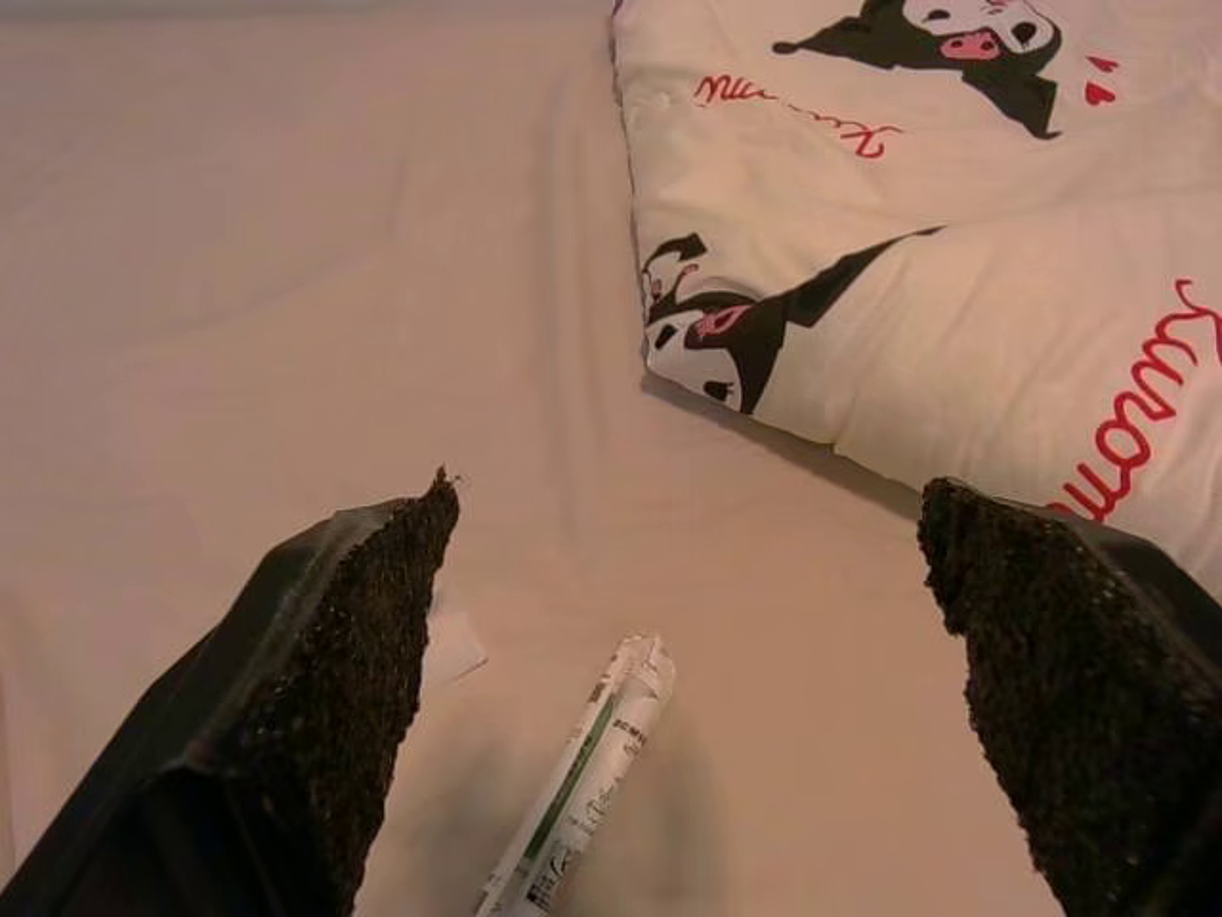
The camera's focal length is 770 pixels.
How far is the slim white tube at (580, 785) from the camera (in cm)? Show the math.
True span ≈ 2.5 cm
Opposite edges: (554, 770), (607, 800)
Apparent span = √((607 - 554)² + (800 - 770)²) = 61 px
Depth = focal length · true span / apparent span = 770 · 2.5 / 61 = 31.6 cm
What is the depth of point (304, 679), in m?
0.064
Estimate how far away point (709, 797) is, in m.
0.312
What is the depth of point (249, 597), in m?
0.072
